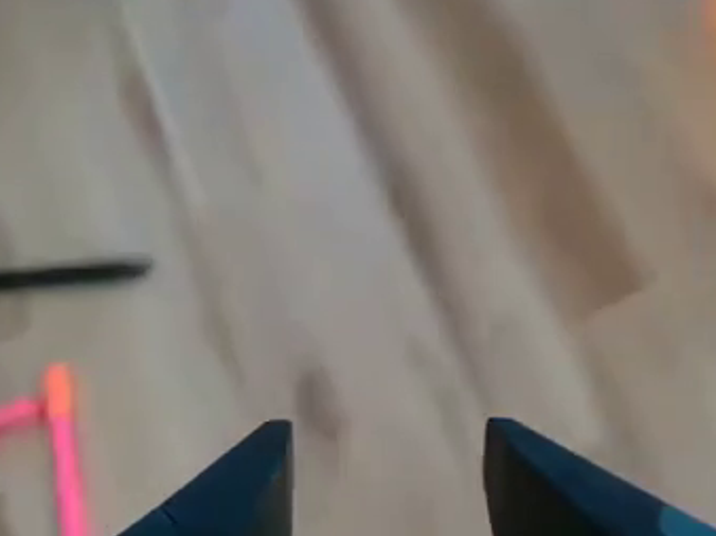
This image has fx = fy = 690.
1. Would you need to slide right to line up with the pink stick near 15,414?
No.
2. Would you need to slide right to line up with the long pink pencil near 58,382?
No.
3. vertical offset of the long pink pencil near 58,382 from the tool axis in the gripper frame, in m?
Down by 0.08 m.
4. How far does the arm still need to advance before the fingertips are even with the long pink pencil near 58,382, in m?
0.20 m.
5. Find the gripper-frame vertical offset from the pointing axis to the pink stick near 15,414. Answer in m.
Down by 0.10 m.
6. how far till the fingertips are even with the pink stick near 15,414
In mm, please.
195 mm.
